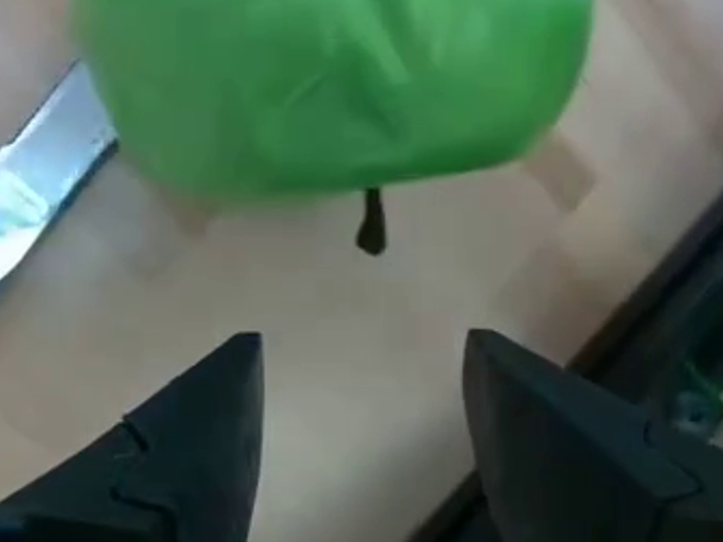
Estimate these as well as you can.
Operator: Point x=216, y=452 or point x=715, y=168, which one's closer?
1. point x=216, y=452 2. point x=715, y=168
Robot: 1
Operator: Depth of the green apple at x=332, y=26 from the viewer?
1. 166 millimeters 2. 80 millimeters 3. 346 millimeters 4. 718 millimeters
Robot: 2
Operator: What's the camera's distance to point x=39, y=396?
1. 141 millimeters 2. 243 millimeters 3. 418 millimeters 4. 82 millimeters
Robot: 1
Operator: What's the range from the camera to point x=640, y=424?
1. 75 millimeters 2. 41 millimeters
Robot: 1
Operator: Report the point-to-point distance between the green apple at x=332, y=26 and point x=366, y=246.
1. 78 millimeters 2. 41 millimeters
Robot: 1
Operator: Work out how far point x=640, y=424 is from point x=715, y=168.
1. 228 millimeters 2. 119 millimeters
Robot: 2
